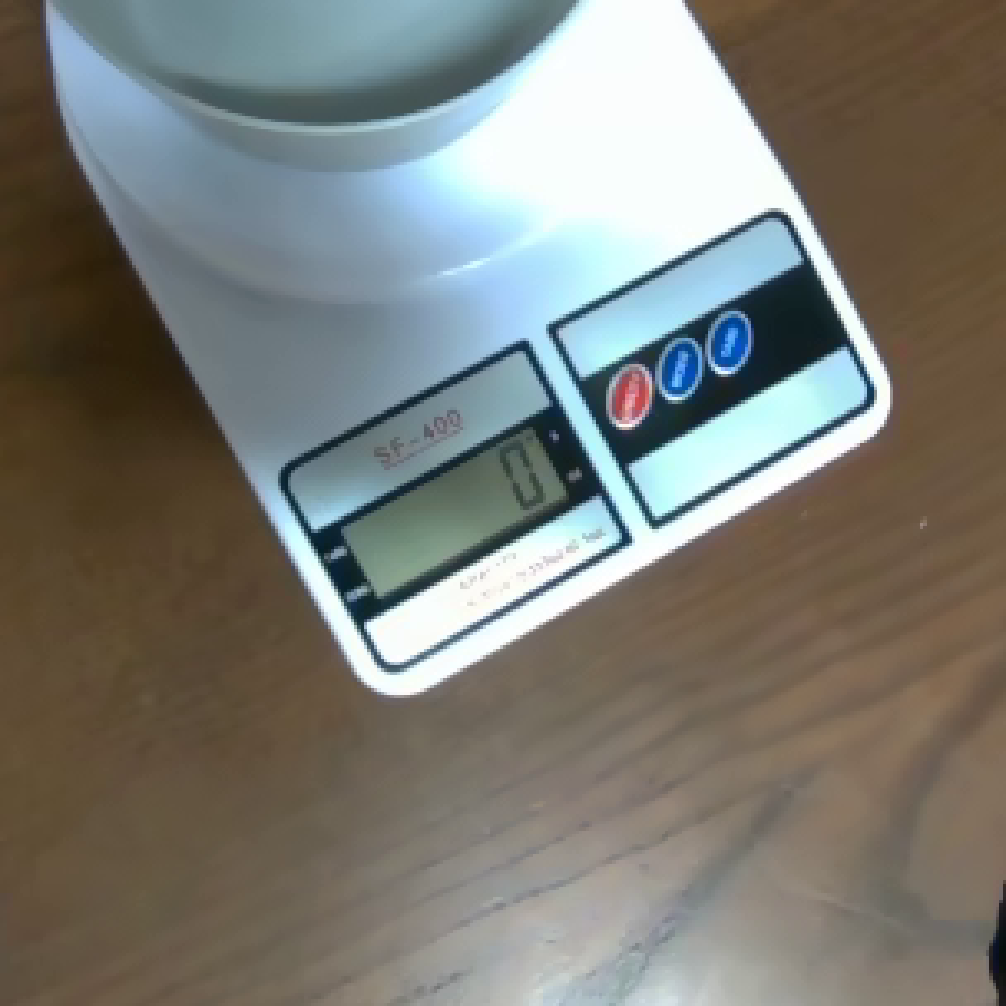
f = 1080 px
> Along its longest axis, how long is the display? Tell me briefly.
About 5.1 cm, I think.
> Can you estimate how far the scale located at <524, 342> is from the display located at <501, 488>? Answer in a sentence.
I get 3.5 cm.
> Before I pick it up, is the display wider than 0.8 cm?
Yes.
> What depth would a depth sensor at the camera report for the display? Tell me briefly.
Roughly 25.7 cm from the viewpoint.
